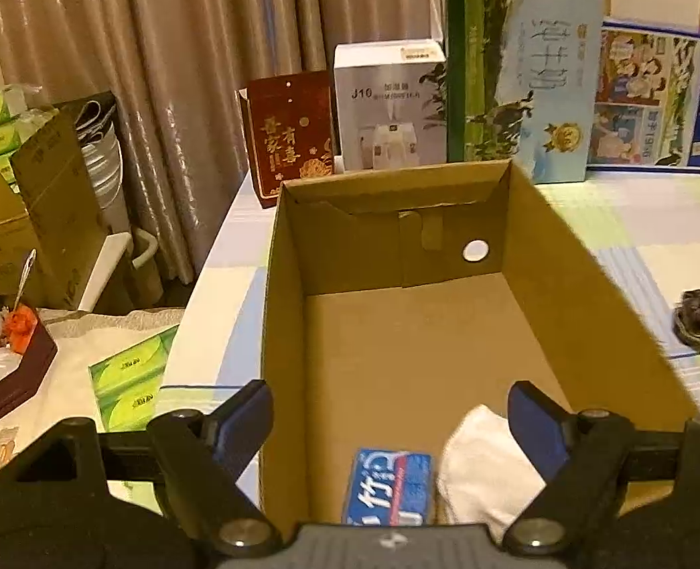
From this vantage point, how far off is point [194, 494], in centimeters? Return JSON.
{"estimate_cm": 7.2}

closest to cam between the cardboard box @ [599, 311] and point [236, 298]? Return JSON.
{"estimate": "cardboard box @ [599, 311]"}

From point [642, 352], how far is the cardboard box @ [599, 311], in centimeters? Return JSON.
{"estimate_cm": 5.7}

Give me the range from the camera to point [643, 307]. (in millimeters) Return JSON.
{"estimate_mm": 439}

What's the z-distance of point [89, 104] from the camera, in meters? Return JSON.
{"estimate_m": 1.259}

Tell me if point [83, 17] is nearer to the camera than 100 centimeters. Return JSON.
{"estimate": false}

